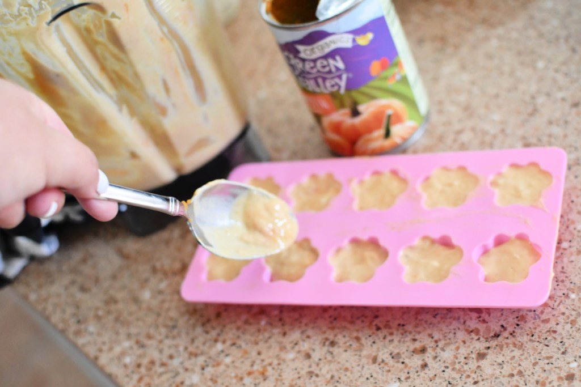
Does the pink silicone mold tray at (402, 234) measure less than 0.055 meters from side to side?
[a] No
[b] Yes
a

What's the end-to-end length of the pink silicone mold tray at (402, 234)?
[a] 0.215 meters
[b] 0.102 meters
a

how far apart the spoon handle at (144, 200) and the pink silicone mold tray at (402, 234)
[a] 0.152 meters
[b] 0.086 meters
a

